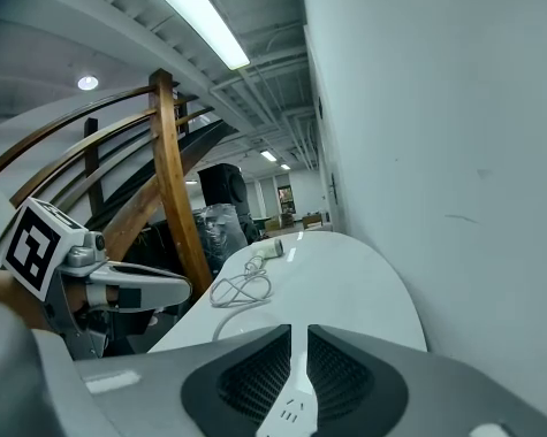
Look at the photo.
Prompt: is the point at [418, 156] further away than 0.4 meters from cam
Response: no

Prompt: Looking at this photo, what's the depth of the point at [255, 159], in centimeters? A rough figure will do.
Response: around 388 centimeters

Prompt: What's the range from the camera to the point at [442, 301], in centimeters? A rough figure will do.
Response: around 15 centimeters

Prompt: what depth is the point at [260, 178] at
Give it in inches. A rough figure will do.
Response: around 163 inches

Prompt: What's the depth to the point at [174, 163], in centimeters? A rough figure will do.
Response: around 127 centimeters

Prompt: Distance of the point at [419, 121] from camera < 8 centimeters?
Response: no

